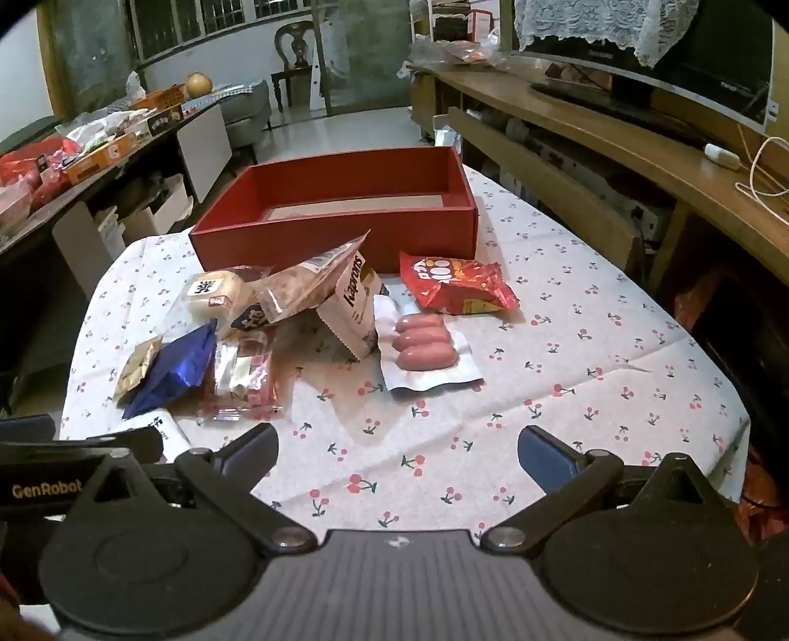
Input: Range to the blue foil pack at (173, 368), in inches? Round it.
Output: The camera is separated from the blue foil pack at (173, 368) by 10 inches.
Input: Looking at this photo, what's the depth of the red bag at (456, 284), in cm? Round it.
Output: In camera coordinates, the red bag at (456, 284) has a depth of 30 centimeters.
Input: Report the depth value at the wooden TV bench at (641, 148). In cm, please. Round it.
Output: The wooden TV bench at (641, 148) lies at roughly 30 centimeters from the camera.
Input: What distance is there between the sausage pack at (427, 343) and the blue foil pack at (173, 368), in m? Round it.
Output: The estimated distance from the blue foil pack at (173, 368) to the sausage pack at (427, 343) is 0.20 meters.
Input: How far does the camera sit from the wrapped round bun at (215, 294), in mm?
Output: Along the camera's viewing axis, the wrapped round bun at (215, 294) is 296 millimeters out.
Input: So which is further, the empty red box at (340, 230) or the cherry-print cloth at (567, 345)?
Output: Given the empty red box at (340, 230) and the cherry-print cloth at (567, 345), the farther one from the lens is the empty red box.
